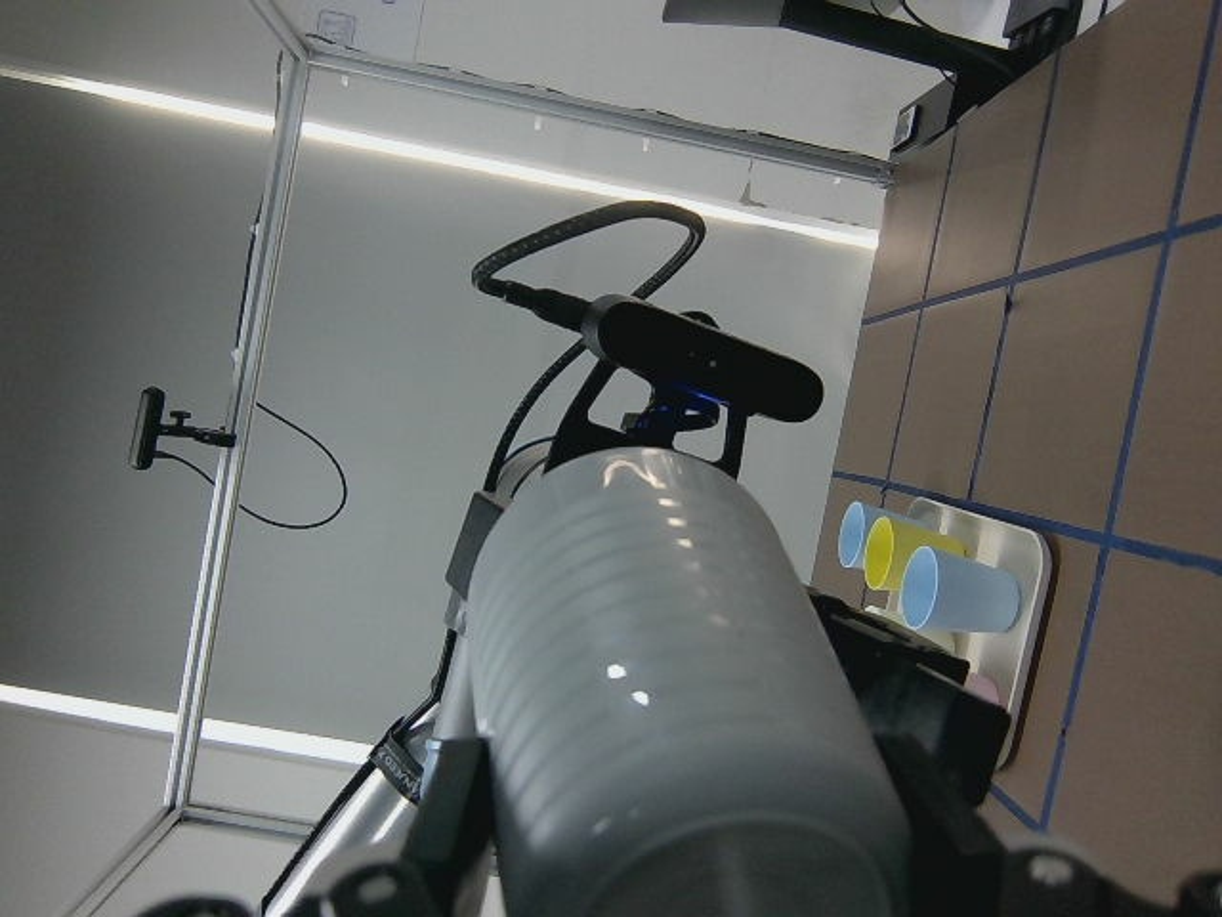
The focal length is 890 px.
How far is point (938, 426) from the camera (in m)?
1.038
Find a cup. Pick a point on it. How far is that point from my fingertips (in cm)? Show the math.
Where the fingertips would meet: pixel (680, 778), depth ≈ 16.0 cm
Cup: pixel (948, 593), depth ≈ 77.5 cm
Ahead = object depth - fingertip depth = 77.5 - 16.0 = 61.5 cm
Right of the fingertips ≈ 27.9 cm
Down from the fingertips ≈ 6.0 cm
Straight-line distance = √(ahead² + right² + down²) = √(61.5² + 27.9² + 6.0²) = 67.8 cm
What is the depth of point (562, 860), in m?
0.108
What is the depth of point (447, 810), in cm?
12.8
